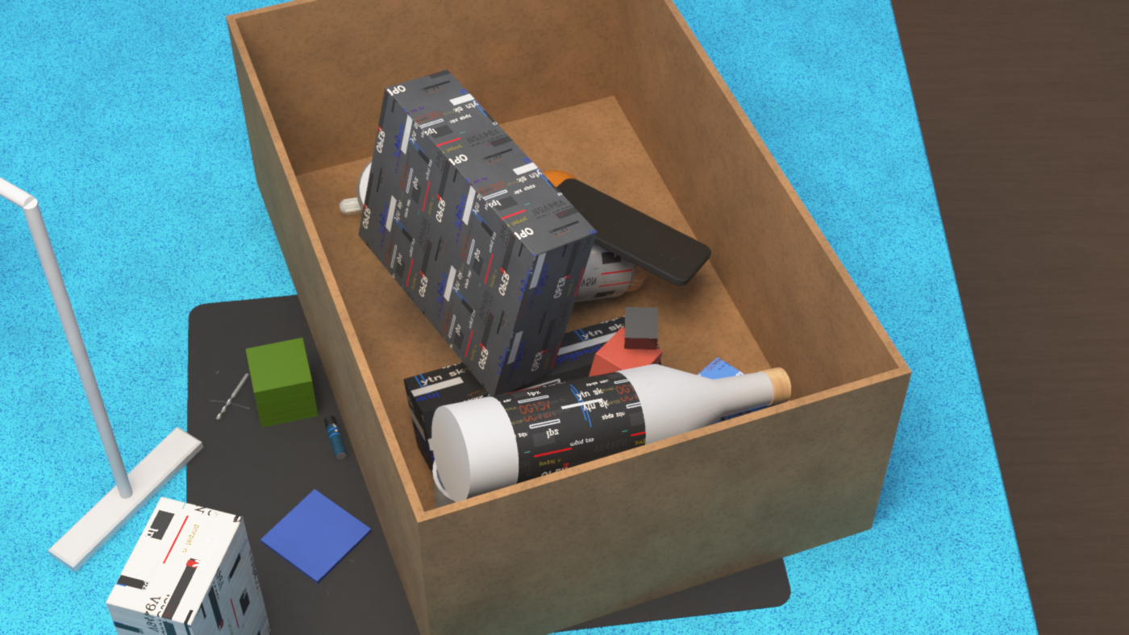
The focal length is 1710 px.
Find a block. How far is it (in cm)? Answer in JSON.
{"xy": [281, 382], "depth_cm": 152.4}
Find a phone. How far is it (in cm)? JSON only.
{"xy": [637, 234], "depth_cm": 159.0}
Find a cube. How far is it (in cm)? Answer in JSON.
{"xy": [641, 328], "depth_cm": 142.9}
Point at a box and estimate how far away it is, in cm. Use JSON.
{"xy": [189, 577], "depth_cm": 125.1}
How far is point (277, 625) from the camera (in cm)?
142.3
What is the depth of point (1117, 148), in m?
2.978
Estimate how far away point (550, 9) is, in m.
1.721
